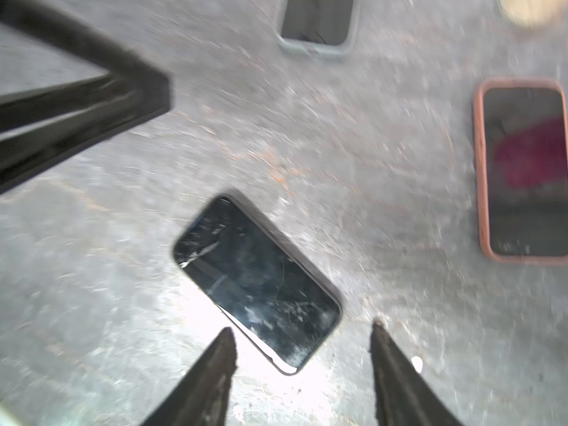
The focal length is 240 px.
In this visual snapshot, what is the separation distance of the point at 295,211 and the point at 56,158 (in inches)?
6.45

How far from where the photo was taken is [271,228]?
0.227 m

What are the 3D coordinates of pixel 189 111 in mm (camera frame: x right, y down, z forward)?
(-92, -94, 243)

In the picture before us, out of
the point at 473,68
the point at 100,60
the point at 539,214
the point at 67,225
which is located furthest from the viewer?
the point at 67,225

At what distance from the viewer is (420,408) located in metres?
0.057

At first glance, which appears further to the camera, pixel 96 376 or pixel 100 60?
pixel 96 376

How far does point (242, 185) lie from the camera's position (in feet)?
0.761

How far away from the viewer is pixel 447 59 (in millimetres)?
220

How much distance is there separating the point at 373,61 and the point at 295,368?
27.7cm

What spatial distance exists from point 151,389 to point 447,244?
28.8 cm

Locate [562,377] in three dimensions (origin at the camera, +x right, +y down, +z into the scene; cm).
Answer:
(23.3, 13.0, 18.9)

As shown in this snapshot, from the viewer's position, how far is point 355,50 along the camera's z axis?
0.229m

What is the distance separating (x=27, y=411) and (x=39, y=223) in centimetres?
15.5

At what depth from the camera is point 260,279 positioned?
214 mm

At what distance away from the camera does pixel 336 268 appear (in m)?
0.217

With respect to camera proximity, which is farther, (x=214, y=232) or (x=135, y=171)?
(x=135, y=171)

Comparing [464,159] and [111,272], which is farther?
[111,272]

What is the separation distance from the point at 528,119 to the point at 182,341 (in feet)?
1.188

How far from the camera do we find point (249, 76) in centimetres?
23.9

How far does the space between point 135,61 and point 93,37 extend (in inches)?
0.54

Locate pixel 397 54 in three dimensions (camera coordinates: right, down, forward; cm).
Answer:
(11.2, -14.6, 22.5)

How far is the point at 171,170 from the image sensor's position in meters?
0.240

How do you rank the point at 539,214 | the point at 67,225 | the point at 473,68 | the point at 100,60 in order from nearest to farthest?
the point at 100,60 → the point at 539,214 → the point at 473,68 → the point at 67,225
